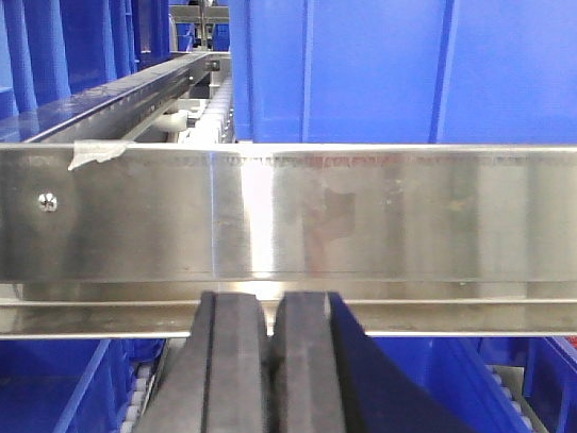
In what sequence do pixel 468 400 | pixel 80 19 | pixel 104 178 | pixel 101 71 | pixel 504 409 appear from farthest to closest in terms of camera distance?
pixel 468 400 → pixel 504 409 → pixel 101 71 → pixel 80 19 → pixel 104 178

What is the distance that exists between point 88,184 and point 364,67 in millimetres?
146

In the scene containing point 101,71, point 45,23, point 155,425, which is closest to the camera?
point 155,425

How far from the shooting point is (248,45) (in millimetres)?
273

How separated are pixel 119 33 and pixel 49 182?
0.394 metres

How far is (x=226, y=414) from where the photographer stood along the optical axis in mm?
81

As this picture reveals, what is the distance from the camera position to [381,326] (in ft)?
0.936

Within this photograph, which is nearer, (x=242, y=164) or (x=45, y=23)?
(x=242, y=164)

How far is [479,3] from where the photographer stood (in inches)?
10.11

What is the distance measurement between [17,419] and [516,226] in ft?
2.840

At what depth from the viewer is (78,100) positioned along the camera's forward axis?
0.391 meters

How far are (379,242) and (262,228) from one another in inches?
2.28

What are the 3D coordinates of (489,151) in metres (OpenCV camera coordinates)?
(0.093, -0.030, 0.249)

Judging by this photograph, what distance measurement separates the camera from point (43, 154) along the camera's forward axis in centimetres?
23.3

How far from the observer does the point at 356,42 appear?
10.31 inches

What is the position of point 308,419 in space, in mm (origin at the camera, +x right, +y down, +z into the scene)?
(3, 30, 81)

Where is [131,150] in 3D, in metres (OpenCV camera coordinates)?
(-0.071, -0.030, 0.236)

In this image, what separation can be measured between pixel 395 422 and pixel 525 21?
24.6 centimetres

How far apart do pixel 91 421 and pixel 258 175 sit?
753 mm

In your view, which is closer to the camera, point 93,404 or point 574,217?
point 574,217

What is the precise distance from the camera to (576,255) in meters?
0.273

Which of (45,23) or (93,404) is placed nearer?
(45,23)

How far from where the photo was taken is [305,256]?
10.24 inches
